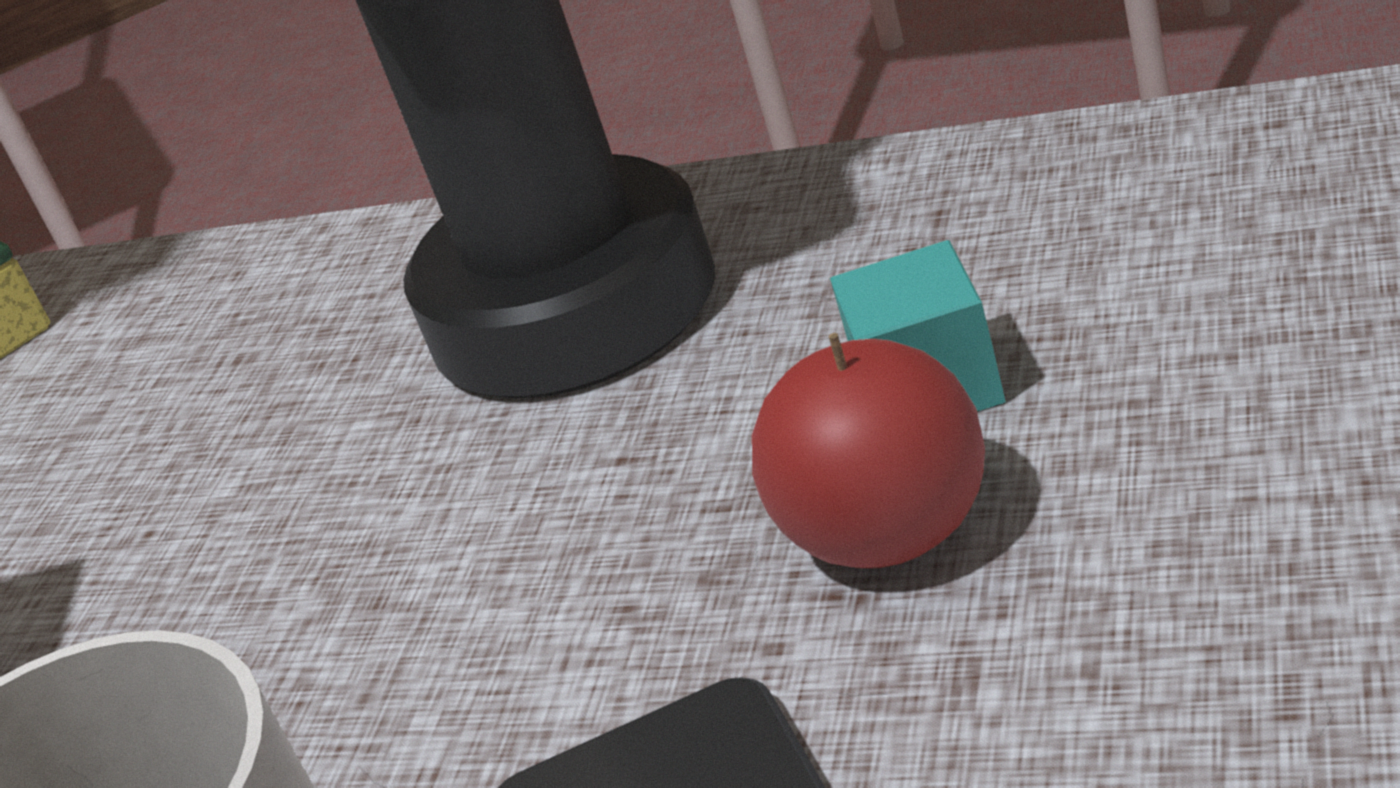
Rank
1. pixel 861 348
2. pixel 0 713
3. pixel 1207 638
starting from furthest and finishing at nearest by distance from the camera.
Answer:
pixel 861 348 > pixel 1207 638 > pixel 0 713

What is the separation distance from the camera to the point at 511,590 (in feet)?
1.832

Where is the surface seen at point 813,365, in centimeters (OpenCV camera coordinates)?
(2.9, -0.7, 50.8)

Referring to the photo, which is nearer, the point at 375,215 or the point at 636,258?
the point at 636,258

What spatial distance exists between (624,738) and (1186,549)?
5.83 inches

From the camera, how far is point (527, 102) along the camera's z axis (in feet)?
1.962

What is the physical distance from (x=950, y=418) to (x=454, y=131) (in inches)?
7.58

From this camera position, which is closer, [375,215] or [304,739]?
[304,739]

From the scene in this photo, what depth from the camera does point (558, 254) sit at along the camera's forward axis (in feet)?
2.049

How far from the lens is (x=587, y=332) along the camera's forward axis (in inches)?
24.30

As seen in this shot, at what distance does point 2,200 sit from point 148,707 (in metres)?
2.476

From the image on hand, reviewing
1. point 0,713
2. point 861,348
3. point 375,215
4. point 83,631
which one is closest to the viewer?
point 0,713

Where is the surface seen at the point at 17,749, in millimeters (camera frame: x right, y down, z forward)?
(-144, 75, 419)

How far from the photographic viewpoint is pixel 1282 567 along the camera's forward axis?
1.582 feet

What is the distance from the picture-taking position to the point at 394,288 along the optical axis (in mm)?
721

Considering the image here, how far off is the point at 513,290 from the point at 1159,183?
21.0 centimetres

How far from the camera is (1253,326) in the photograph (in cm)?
56.2

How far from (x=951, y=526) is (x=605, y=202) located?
0.600 feet

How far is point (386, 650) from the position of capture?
552mm

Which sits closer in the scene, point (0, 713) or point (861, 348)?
point (0, 713)

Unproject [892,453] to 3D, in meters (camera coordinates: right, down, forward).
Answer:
(0.047, 0.015, 0.488)

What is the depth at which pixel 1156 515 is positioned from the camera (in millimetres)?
510

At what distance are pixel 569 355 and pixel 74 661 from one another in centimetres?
23.5
